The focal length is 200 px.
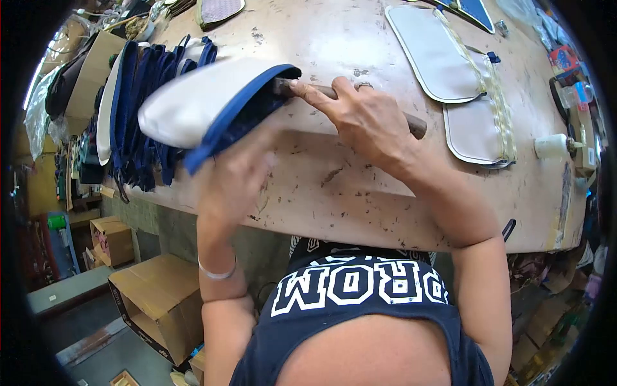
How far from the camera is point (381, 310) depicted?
0.174m

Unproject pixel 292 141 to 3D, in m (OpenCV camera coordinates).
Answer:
(-0.028, -0.078, 0.275)

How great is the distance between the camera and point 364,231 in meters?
0.273

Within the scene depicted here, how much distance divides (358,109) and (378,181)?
123mm

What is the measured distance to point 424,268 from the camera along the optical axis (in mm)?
215

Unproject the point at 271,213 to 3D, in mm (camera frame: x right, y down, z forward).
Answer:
(-61, 26, 291)

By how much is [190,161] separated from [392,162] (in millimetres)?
189

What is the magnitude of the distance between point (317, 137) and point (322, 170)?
0.157 feet

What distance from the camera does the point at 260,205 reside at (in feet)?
0.957

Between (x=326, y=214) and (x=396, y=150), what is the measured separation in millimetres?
139

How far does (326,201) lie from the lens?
10.93 inches

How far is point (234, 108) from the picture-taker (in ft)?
0.508

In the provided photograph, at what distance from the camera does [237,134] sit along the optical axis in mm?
220

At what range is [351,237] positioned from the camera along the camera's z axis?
277mm

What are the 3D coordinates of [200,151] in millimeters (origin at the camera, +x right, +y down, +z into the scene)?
(-97, -38, 148)

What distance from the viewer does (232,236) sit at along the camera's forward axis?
202 mm
